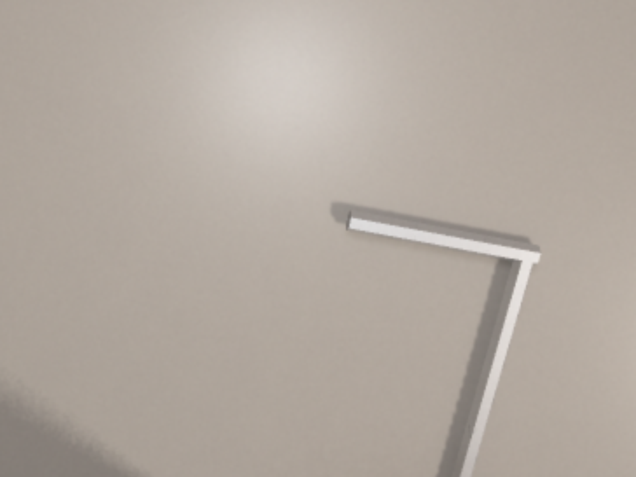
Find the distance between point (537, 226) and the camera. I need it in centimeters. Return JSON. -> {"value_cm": 14.9}
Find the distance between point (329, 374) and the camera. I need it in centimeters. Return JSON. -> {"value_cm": 15.3}
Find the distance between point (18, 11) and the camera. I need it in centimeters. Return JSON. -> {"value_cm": 13.1}
